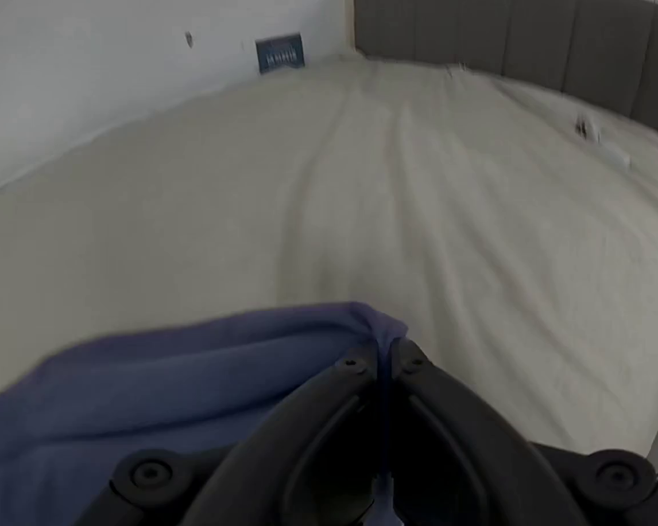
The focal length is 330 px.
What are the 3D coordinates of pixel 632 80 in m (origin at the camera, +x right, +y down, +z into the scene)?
(0.571, -0.325, 0.359)

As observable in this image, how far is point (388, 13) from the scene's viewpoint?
31.28 inches

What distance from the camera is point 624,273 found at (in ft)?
0.82

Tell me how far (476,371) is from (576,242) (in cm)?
20.2

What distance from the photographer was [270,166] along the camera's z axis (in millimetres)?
458

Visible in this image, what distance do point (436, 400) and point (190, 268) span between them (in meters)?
0.31

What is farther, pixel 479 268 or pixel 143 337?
pixel 479 268

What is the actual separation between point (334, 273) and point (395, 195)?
137 millimetres

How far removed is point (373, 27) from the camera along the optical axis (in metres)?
0.88

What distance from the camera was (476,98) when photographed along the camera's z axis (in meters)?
0.56

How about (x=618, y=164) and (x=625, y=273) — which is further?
(x=618, y=164)

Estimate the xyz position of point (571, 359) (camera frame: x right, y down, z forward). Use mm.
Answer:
(191, 90, 212)

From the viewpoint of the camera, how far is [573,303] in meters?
0.25

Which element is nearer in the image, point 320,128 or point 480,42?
point 320,128

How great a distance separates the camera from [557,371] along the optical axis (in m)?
0.21

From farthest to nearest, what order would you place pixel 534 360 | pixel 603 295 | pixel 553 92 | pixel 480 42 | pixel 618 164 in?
pixel 480 42 > pixel 553 92 > pixel 618 164 > pixel 603 295 > pixel 534 360

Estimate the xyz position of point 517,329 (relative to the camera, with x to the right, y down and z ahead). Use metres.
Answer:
(0.155, 0.063, 0.243)

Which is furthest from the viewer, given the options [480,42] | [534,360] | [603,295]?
[480,42]

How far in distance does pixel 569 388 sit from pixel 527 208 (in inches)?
8.99

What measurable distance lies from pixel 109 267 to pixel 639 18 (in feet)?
3.05

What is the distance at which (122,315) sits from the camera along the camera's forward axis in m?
0.29

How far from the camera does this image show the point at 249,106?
0.68 metres

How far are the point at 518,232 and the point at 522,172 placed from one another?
0.13m
